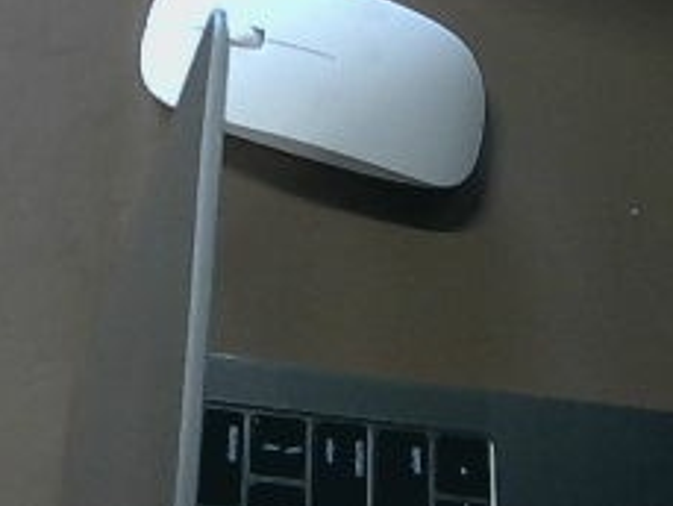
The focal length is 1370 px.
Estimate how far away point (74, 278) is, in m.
0.368
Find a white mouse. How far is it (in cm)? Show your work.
Pixel: (351, 77)
Endpoints: (147, 18), (483, 117)
Apparent size = √((483 - 147)² + (117 - 18)²) = 350 px
Physical size ≈ 10.4 cm
Depth = focal length · physical size / apparent size = 1370 · 10.4 / 350 = 40.7 cm
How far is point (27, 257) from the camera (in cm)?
36.6
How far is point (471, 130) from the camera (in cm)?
40.8
